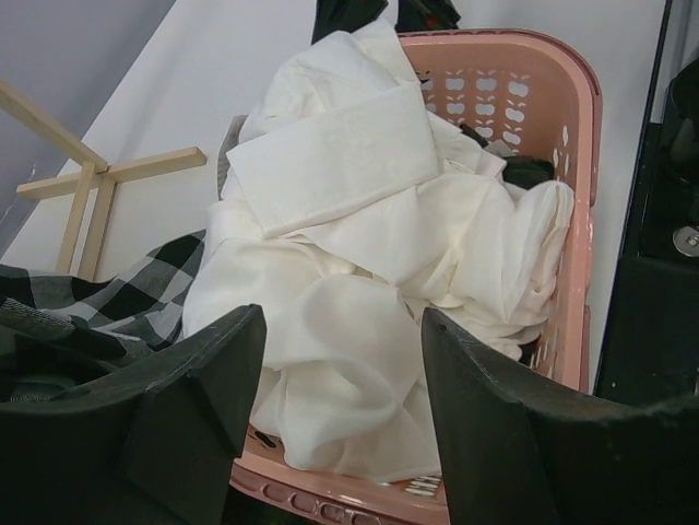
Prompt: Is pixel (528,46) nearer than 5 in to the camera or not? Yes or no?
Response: No.

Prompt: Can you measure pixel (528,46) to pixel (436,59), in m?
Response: 0.061 m.

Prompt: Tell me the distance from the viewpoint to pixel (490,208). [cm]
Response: 25.4 cm.

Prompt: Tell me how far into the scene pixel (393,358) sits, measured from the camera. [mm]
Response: 230 mm.

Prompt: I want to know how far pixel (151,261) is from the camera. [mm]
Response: 466 mm.

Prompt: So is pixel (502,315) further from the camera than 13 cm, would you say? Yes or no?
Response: Yes.

